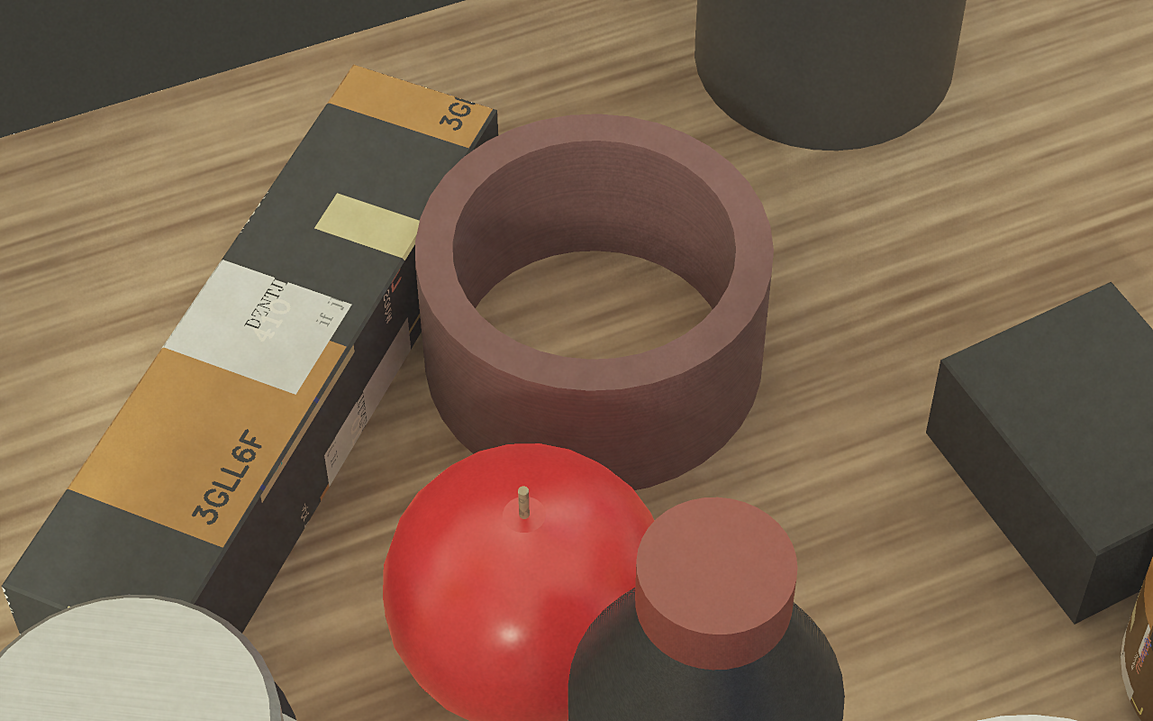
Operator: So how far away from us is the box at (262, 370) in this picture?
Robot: The range from the camera to the box at (262, 370) is 607 millimetres.
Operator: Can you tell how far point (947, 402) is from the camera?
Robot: The depth of point (947, 402) is 622 millimetres.
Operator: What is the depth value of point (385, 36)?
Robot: Relative to the camera, point (385, 36) sits at a depth of 736 millimetres.
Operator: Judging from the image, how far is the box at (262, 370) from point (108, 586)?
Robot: The 3D distance between the box at (262, 370) and point (108, 586) comes to 73 millimetres.
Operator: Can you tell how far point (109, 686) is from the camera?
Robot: Looking through the camera, point (109, 686) is about 472 millimetres away.
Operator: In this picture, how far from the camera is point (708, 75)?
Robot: Judging by eye, point (708, 75) is 715 millimetres from the camera.
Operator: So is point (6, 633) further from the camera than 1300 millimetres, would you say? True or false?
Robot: False
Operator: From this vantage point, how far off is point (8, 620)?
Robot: The depth at point (8, 620) is 608 millimetres.
